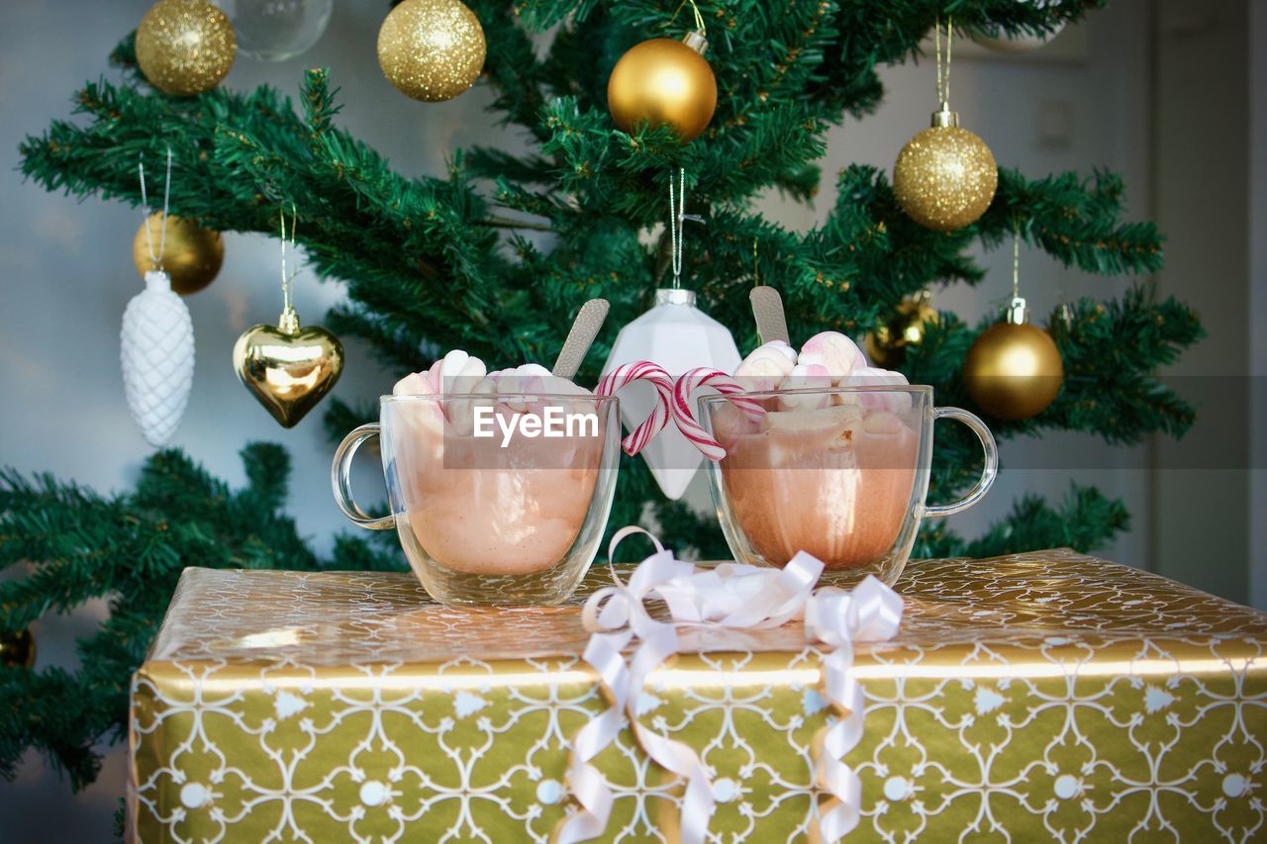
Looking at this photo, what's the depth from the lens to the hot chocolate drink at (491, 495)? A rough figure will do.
about 68 centimeters

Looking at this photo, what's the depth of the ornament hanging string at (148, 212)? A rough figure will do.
about 104 centimeters

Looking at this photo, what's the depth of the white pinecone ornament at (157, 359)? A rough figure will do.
about 93 centimeters

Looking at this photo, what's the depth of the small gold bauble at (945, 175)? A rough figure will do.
about 89 centimeters

